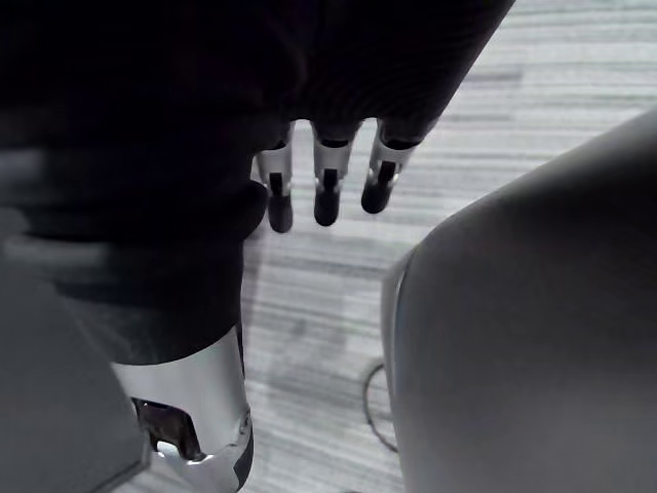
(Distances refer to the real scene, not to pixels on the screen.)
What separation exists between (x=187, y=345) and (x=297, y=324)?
1.835ft

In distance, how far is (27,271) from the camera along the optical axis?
0.166 feet

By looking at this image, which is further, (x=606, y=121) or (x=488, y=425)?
(x=606, y=121)

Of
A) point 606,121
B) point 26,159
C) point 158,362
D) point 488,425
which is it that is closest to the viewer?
point 26,159

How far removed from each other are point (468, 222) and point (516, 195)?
0.89 inches

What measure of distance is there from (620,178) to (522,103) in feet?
1.731

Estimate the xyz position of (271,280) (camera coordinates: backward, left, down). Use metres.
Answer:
(-0.635, 0.101, 0.050)

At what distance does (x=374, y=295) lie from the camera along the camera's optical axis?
569 millimetres

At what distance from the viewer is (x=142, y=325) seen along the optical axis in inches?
2.31

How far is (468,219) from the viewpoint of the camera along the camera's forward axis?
0.505 ft

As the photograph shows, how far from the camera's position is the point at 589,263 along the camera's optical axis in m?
0.097

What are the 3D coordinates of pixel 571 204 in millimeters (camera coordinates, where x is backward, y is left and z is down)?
(-111, -90, -19)

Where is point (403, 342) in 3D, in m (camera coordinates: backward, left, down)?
(-0.145, -0.039, 0.040)

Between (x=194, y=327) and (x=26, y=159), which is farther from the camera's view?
(x=194, y=327)

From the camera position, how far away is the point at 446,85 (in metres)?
0.082

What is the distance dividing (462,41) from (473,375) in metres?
0.101

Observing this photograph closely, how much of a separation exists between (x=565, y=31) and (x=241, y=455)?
743mm

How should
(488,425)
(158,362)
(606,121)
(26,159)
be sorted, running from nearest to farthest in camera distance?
(26,159)
(158,362)
(488,425)
(606,121)

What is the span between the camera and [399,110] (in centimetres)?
8.6

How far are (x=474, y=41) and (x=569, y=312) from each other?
8.2 centimetres

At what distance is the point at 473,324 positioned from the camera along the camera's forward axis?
0.384 ft

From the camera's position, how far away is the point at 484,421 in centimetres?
10.2

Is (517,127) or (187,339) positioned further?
(517,127)
